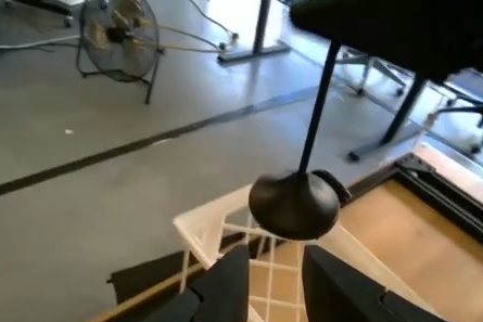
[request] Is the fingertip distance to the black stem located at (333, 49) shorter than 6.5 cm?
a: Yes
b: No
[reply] b: No
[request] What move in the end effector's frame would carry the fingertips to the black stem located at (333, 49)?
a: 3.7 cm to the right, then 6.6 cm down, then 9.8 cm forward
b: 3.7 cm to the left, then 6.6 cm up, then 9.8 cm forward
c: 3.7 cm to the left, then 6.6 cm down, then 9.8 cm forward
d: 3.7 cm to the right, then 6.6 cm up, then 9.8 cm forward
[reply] d: 3.7 cm to the right, then 6.6 cm up, then 9.8 cm forward
